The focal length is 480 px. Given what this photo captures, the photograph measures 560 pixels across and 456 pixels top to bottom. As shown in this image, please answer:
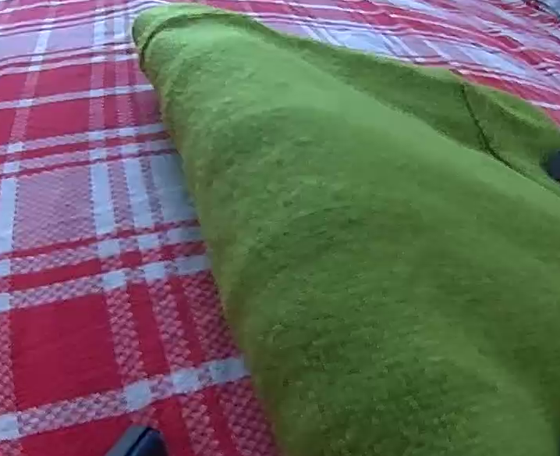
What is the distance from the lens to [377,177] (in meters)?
0.123

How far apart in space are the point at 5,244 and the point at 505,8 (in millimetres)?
949

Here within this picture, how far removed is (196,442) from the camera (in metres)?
0.107

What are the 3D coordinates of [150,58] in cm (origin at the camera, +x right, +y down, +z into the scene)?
(-6.0, -7.7, 20.2)

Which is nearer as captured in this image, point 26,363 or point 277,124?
point 26,363

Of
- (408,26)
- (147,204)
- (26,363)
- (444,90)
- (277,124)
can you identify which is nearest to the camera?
(26,363)

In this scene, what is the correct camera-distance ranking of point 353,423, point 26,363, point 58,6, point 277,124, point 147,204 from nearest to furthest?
point 353,423 < point 26,363 < point 277,124 < point 147,204 < point 58,6

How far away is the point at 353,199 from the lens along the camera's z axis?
0.379 feet

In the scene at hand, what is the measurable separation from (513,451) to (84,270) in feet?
0.420

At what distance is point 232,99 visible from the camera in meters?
0.150

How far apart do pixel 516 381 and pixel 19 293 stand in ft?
0.456

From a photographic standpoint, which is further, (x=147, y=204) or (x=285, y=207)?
(x=147, y=204)

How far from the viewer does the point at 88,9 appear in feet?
1.010

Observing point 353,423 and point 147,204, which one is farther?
point 147,204

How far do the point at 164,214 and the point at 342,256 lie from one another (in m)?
0.081

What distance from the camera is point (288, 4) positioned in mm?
394

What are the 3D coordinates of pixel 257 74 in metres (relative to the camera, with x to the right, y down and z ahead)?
(-0.009, -0.054, 0.162)

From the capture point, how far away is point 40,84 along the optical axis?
21.7cm

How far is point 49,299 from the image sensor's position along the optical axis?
129 millimetres

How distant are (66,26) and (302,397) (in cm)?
29.5

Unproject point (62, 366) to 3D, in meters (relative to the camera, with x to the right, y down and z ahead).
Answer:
(-0.059, 0.034, 0.114)

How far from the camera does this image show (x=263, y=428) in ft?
0.371

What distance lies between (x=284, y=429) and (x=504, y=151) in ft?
0.620
